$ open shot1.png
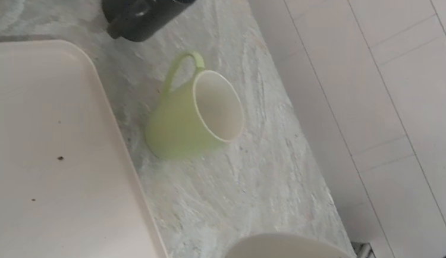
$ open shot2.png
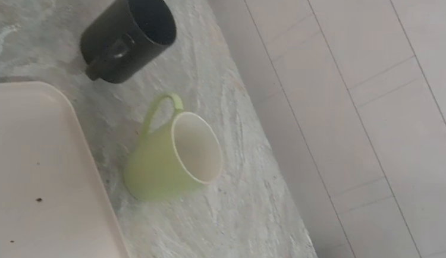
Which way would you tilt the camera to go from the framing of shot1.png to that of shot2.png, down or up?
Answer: up
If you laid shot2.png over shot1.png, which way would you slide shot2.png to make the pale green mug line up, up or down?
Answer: up
